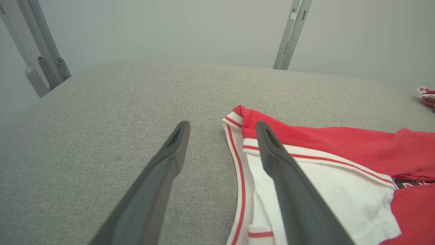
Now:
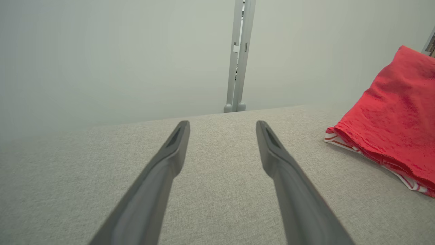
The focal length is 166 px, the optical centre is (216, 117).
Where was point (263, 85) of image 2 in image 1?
[312, 57]
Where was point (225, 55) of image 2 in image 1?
[281, 21]
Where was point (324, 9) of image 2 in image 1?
out of view
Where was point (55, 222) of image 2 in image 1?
[169, 98]
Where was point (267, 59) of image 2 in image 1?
[322, 30]
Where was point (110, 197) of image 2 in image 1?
[199, 93]
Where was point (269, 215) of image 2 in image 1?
[304, 121]
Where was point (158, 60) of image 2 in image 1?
[220, 18]
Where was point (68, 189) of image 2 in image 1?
[172, 86]
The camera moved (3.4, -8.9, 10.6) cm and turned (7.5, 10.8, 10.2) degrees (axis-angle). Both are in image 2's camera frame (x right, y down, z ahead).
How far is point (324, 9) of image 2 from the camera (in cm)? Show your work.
Same point in image 1: out of view, so can't triangulate
Depth by eye ≈ 66.3 cm
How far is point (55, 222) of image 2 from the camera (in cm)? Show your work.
Same point in image 1: (169, 98)
Lens distortion: too large to triangulate
Depth by eye ≈ 16.5 cm
